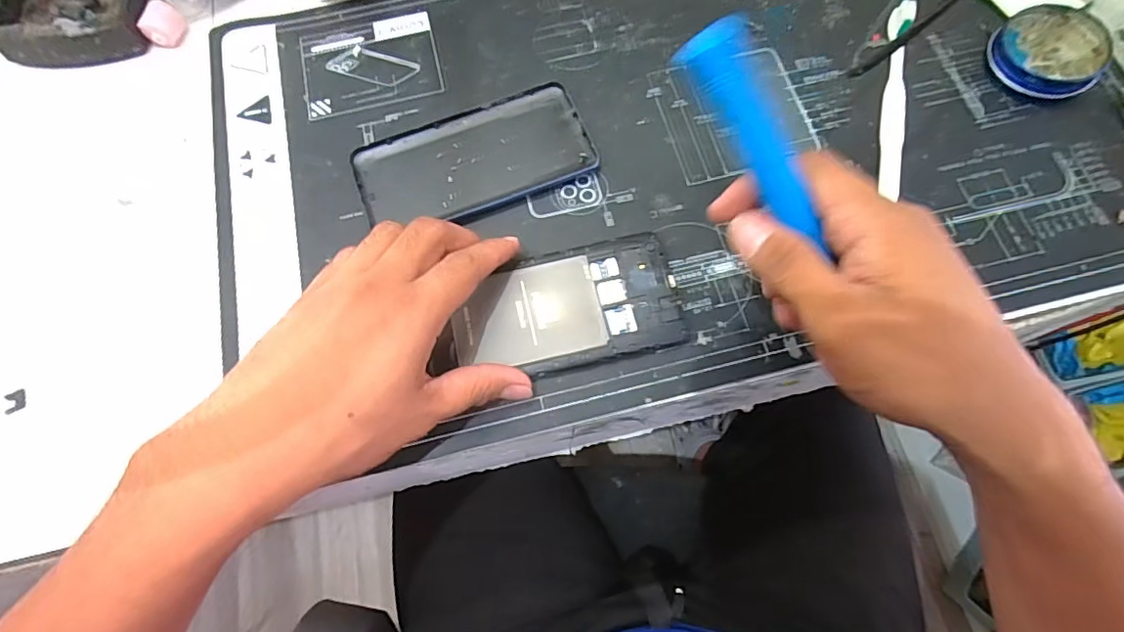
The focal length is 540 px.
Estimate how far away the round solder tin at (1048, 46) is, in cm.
34.9
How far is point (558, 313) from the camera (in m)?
0.307
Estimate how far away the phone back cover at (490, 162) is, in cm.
34.9
